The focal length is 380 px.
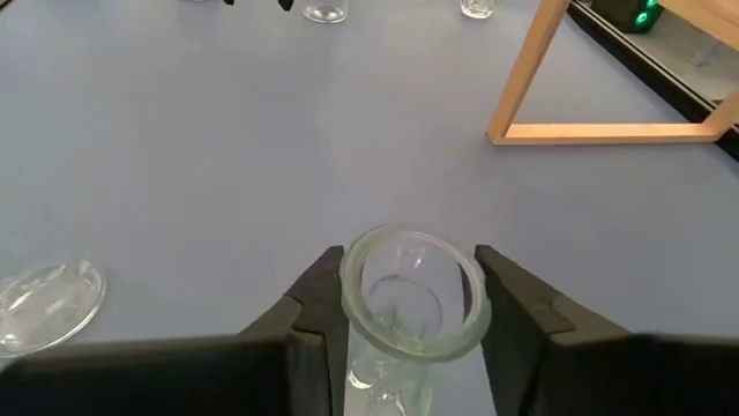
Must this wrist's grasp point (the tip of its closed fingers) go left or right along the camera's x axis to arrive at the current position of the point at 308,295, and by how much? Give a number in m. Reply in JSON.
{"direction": "left", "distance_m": 0.023}

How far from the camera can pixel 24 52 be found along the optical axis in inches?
13.85

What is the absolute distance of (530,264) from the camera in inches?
10.07

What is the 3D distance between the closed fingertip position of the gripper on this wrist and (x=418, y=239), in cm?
1.2

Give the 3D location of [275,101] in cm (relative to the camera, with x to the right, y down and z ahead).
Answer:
(-8.6, -9.6, 34.7)

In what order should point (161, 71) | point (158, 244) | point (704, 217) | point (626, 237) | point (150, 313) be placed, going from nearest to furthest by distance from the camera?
point (150, 313)
point (158, 244)
point (626, 237)
point (704, 217)
point (161, 71)

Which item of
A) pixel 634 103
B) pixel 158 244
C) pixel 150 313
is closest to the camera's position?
pixel 150 313

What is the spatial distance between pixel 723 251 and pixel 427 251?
31.7 cm

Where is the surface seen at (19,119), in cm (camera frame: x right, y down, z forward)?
(-27.3, -6.7, 29.1)

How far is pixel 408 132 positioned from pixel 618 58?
14.28 inches

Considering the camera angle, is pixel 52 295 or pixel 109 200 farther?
pixel 109 200

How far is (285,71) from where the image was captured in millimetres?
382

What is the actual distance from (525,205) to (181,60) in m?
0.353

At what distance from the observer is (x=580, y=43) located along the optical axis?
20.34 inches

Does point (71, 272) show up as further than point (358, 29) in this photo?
No

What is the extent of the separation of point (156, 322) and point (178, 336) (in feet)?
0.051

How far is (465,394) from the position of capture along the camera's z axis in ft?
0.639

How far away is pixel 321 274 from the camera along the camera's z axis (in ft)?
0.287

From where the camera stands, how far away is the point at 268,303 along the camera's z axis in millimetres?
216

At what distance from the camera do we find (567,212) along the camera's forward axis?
29.3 centimetres

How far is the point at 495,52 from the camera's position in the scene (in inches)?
18.39

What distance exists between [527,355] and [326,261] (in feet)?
0.165

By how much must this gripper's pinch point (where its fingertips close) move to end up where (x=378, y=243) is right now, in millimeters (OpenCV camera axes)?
(-8, -8, -9)

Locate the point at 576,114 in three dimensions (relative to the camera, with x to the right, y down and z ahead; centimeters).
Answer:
(22.0, -9.5, 39.2)

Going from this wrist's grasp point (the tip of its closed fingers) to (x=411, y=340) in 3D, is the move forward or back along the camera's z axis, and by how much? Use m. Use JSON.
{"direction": "back", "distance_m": 0.024}

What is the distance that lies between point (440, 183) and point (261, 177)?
139 millimetres

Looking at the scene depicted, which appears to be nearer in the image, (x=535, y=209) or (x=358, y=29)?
(x=535, y=209)
